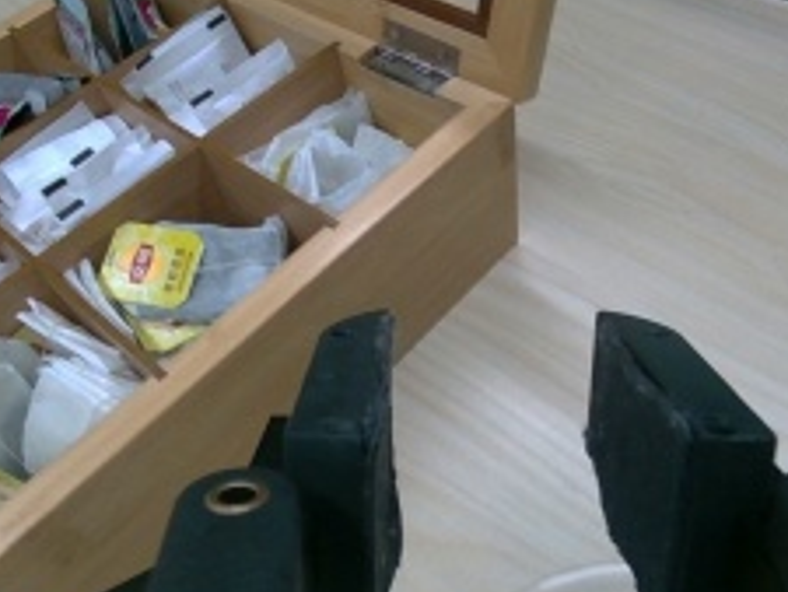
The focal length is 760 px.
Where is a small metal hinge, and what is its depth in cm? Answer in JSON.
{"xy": [415, 57], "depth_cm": 28.7}
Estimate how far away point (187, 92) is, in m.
0.32
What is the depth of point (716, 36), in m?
0.39
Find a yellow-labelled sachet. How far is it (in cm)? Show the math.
Location: (152, 260)
Edge pixels: (105, 259), (195, 271)
Span in the image = sqrt((195 - 105)^2 + (271 - 259)^2) = 91 px
True span ≈ 3.2 cm
Depth = focal length * true span / span in the image = 760 * 3.2 / 91 = 26.7 cm
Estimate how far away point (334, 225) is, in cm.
23.9
